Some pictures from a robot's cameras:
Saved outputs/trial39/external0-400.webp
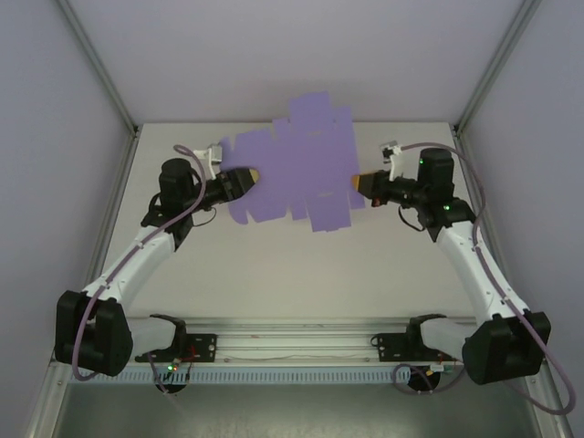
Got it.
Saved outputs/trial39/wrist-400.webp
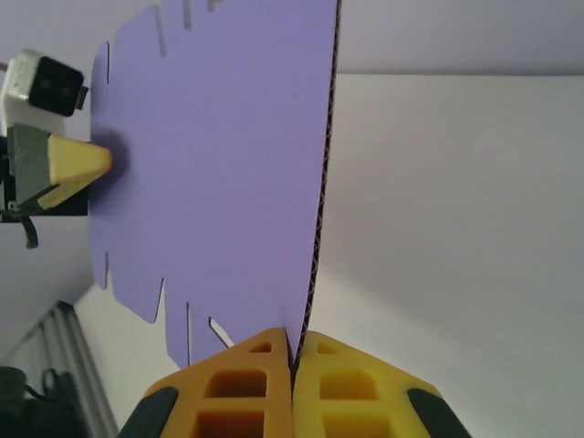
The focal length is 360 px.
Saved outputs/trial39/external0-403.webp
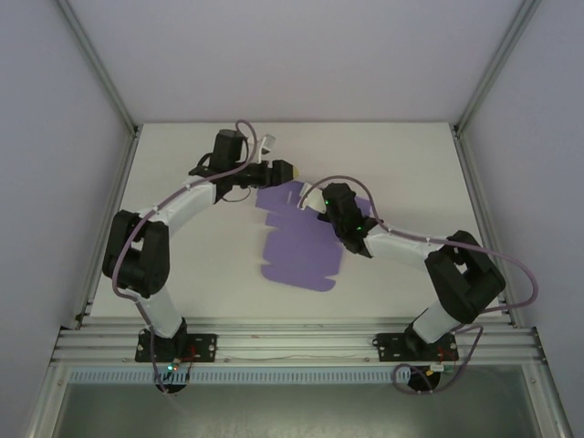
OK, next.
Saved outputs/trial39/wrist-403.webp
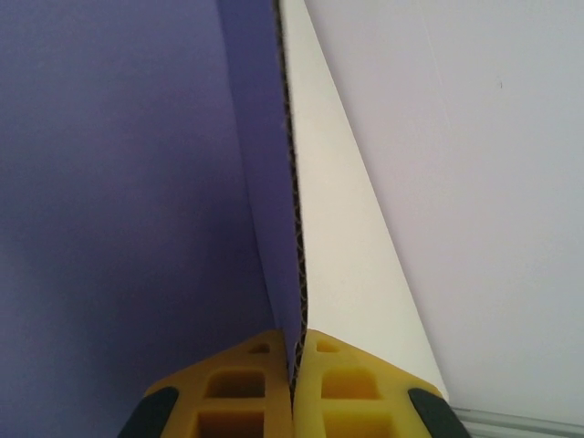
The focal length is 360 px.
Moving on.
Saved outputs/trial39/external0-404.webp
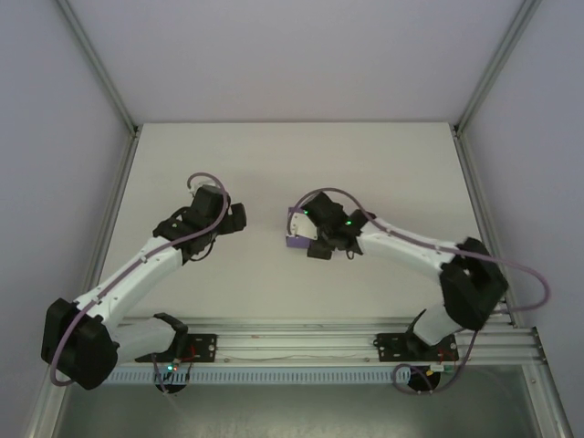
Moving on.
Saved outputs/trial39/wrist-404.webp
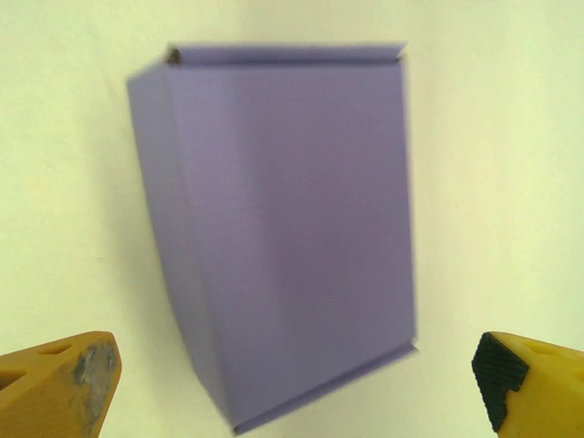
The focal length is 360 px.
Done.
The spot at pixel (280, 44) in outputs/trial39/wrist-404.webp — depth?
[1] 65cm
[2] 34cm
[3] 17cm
3
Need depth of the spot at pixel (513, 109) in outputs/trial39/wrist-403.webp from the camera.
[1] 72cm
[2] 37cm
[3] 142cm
2
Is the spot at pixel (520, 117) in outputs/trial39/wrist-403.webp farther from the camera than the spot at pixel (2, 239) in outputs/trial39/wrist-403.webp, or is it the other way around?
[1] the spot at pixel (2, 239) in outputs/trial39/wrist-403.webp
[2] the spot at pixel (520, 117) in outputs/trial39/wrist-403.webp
2
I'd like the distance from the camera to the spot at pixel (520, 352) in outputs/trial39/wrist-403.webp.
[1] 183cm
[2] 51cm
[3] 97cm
2
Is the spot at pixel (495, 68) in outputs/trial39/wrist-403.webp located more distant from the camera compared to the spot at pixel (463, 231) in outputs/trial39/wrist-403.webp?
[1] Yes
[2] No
2
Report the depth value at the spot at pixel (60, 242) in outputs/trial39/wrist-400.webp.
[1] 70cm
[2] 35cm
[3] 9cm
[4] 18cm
1
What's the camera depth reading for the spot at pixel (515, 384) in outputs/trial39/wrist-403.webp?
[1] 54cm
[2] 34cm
1
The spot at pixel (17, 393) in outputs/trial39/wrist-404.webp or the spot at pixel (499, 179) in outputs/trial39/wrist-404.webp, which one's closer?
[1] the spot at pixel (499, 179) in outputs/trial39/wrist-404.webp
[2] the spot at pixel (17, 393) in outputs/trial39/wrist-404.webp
2
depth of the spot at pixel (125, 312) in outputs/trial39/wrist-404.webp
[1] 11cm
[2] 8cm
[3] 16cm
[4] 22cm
3
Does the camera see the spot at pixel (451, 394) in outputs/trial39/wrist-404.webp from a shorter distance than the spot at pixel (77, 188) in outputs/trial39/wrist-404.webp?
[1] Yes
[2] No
2
